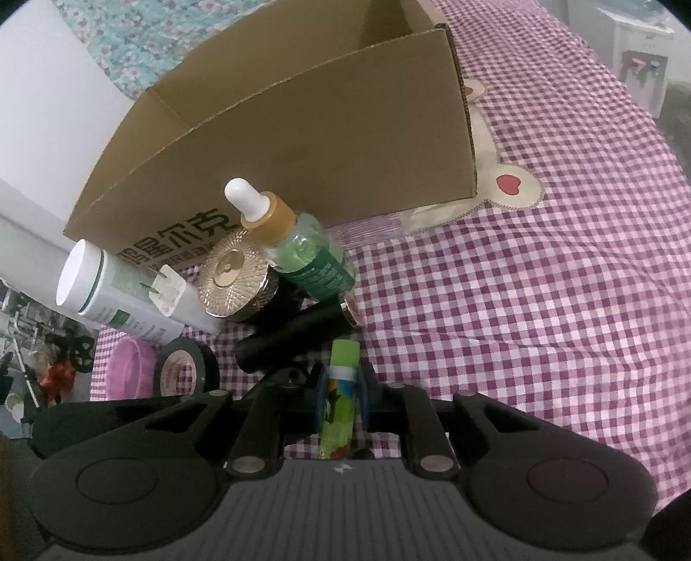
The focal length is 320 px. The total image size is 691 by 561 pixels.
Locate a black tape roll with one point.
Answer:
[182,371]

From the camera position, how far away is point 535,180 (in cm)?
19.2

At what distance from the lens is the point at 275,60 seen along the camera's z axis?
0.282 m

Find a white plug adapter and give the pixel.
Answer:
[166,291]

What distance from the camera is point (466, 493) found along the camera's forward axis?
47mm

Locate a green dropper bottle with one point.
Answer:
(298, 250)

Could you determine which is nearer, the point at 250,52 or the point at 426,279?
the point at 426,279

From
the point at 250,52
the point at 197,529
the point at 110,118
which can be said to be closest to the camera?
the point at 197,529

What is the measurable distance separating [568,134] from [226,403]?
0.960 feet

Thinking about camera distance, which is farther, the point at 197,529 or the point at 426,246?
the point at 426,246

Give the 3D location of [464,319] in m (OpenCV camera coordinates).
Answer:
(0.072, 0.015, 0.182)

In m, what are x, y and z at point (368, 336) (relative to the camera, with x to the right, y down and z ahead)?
(0.016, 0.026, 0.200)

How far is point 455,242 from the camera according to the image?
7.95 inches

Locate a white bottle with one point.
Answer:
[112,289]

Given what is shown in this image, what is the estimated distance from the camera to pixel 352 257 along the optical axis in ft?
0.750

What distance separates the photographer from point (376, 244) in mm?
225

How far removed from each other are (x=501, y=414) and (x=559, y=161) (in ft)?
0.703

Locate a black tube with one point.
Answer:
(298, 337)

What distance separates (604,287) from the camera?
0.150 m

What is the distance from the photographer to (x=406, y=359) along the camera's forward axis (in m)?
0.185

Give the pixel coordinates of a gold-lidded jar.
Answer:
[236, 278]

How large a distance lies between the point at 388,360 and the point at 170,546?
167 mm

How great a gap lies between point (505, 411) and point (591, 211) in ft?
0.596
